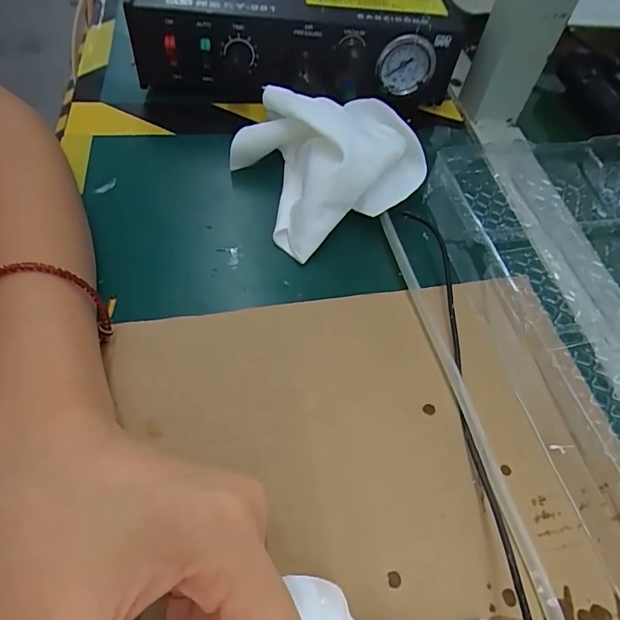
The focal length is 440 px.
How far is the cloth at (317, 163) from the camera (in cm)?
28.6
